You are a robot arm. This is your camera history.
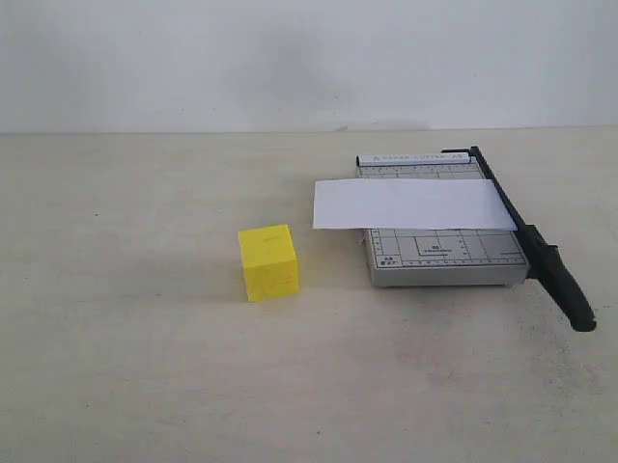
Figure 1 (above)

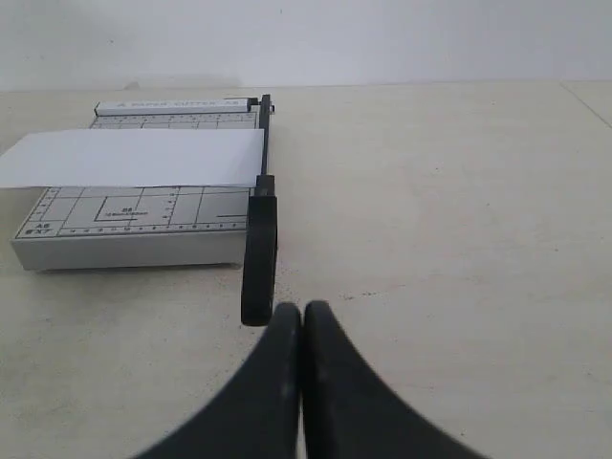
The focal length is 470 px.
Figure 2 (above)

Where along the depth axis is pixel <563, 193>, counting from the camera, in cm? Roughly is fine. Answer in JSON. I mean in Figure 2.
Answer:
{"result_cm": 45}
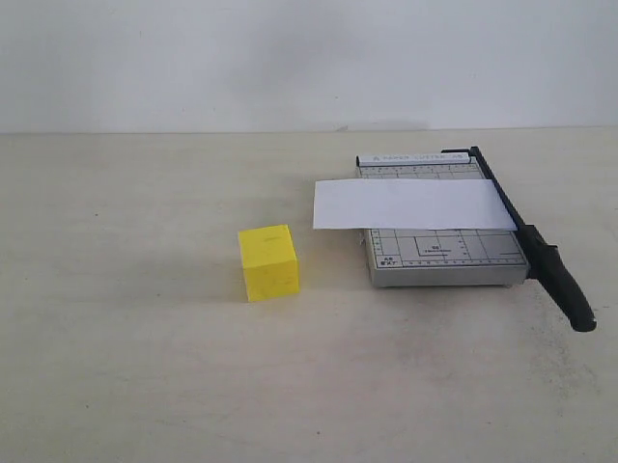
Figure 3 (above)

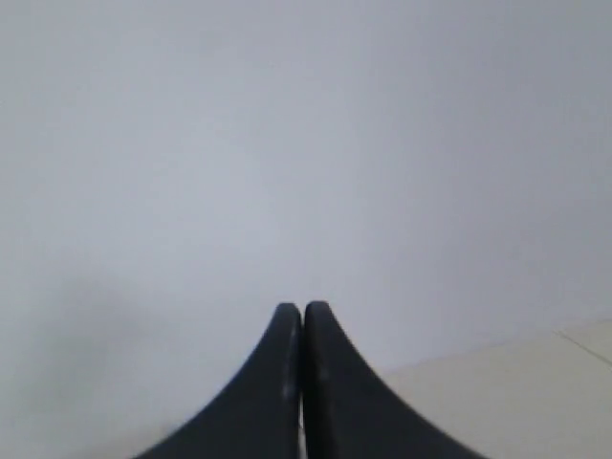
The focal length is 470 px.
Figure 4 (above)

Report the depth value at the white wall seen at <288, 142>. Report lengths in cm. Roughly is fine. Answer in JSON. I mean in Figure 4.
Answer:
{"result_cm": 63}
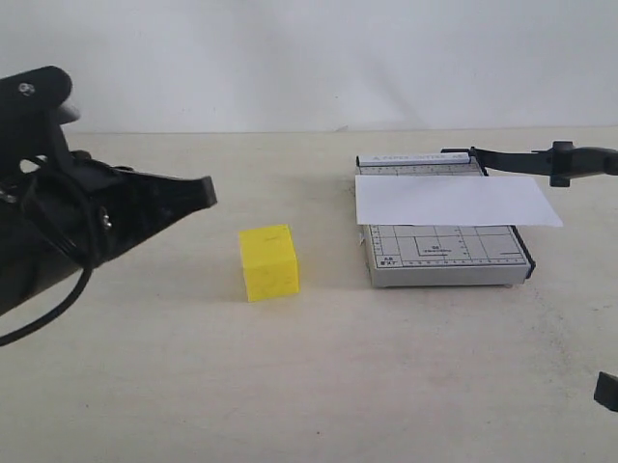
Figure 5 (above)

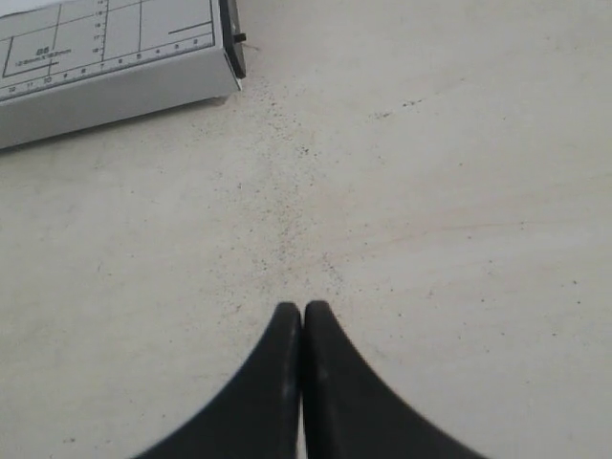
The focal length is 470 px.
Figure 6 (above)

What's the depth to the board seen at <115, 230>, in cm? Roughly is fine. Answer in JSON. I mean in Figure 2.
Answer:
{"result_cm": 35}
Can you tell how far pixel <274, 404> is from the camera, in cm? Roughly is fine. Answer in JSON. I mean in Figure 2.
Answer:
{"result_cm": 7}
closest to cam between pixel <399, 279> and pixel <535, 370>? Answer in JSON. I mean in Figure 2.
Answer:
{"result": "pixel <535, 370>"}
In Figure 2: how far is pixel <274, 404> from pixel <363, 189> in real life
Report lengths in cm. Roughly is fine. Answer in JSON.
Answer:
{"result_cm": 39}
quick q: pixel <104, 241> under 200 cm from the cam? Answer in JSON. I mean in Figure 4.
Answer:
{"result": true}
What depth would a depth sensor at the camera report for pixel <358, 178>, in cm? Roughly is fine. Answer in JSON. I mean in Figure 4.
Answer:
{"result_cm": 64}
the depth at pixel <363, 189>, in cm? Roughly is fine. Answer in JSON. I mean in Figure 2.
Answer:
{"result_cm": 46}
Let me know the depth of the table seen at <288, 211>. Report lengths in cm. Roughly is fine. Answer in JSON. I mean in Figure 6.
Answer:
{"result_cm": 22}
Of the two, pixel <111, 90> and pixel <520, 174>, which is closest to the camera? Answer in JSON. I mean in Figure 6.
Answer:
{"result": "pixel <520, 174>"}
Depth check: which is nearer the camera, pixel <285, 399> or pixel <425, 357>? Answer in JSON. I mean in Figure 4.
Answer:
{"result": "pixel <285, 399>"}
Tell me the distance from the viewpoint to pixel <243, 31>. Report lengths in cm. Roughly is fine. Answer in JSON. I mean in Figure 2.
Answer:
{"result_cm": 61}
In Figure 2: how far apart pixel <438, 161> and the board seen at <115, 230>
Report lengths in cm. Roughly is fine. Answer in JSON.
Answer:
{"result_cm": 32}
